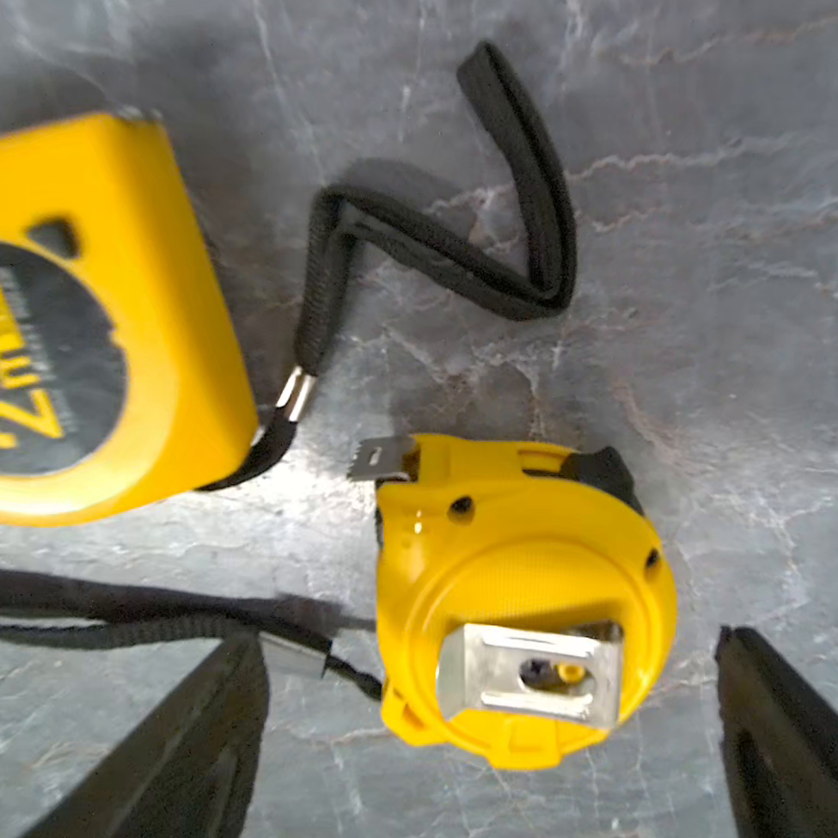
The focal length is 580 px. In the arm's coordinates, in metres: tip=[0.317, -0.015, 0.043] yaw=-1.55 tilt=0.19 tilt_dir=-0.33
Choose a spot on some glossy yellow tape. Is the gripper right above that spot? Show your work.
Glossy yellow tape: pixel (522, 568)
Spot straight below the gripper: (486, 639)
Error right in the picture ≈ 0.006 m
Error up in the picture ≈ 0.013 m
Picture right, in the arm's axes = (cos(yaw), sin(yaw)) = (cos(-1.55), sin(-1.55)) = (0.021, -1.000)
Picture up, in the arm's axes = (-sin(yaw), cos(yaw)) = (1.000, 0.021)
Move = error right * picture right + error up * picture up = 0.006 * (0.021, -1.000) + 0.013 * (1.000, 0.021) = (0.013, -0.006) m
Target = tip + move = (0.317, -0.015) + (0.013, -0.006) = (0.330, -0.021) m
Length of the move = sqrt(0.013^2 + (-0.006)^2) = 0.014 m
Lined up (within 0.02 m)? 0.014 < 0.02, so yes
